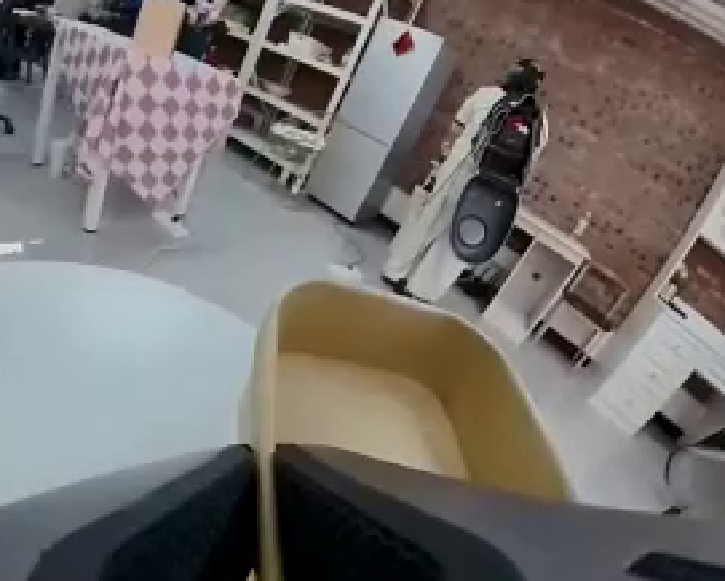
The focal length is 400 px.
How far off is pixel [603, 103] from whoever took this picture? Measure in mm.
~2602 mm

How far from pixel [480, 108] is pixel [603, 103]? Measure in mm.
~1229 mm

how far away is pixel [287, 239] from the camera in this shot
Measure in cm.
~226.6 cm

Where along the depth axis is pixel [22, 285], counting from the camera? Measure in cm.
~29.8 cm

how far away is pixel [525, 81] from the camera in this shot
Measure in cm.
~203.8 cm

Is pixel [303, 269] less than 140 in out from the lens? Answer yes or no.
yes

